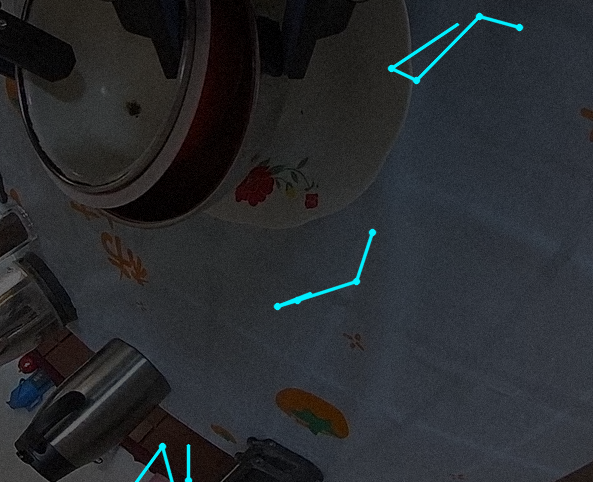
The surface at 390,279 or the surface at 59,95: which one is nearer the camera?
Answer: The surface at 390,279 and the surface at 59,95 differ in depth, and the closer of them is the surface at 59,95.
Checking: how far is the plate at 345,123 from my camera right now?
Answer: The plate at 345,123 has a depth from the camera of 15.6 centimetres.
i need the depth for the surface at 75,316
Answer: The distance from the camera to the surface at 75,316 is 65.2 centimetres.
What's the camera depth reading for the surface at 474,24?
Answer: In this image, the depth of the surface at 474,24 is roughly 13.6 centimetres.
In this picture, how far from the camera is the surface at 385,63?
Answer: The picture puts the surface at 385,63 at a depth of 12.4 centimetres.
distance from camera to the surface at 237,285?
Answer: From the look of it, the surface at 237,285 is 32.0 centimetres from the camera.
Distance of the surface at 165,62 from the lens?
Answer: The surface at 165,62 appears at a camera distance of 9.6 centimetres.
